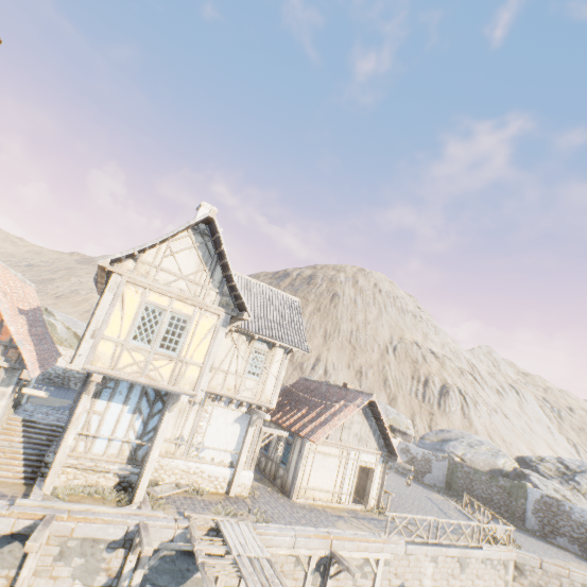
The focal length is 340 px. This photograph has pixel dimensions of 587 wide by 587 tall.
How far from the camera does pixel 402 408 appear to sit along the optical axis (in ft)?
195

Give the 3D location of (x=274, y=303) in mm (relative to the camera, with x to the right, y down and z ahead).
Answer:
(-1055, 543, 18305)

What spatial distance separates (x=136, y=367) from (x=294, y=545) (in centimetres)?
885

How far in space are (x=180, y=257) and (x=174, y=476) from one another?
30.5 feet

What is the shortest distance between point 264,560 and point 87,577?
5.01 meters

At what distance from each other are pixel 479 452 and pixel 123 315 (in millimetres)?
37072

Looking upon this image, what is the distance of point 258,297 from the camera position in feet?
58.3

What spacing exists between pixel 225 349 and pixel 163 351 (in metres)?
4.42

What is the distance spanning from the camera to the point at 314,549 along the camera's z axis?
13.1 meters

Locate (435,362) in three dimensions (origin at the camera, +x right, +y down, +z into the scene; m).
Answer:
(31.22, 15.31, 75.30)

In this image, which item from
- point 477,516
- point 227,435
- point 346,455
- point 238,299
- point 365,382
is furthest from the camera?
point 365,382

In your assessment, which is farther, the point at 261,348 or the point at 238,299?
the point at 261,348

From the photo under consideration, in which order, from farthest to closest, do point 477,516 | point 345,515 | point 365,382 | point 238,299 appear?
point 365,382
point 477,516
point 345,515
point 238,299

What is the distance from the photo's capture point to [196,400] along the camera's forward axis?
49.4ft

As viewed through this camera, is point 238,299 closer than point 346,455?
Yes

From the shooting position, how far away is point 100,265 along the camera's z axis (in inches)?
387

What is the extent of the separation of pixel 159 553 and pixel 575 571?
22628 millimetres

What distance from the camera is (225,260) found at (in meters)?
11.7

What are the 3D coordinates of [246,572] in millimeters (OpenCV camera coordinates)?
(-1267, 7514, 9157)

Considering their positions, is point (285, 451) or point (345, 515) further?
point (285, 451)

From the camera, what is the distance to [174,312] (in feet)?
37.5

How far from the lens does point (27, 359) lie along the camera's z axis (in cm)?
999

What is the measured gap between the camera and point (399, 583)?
1515 cm
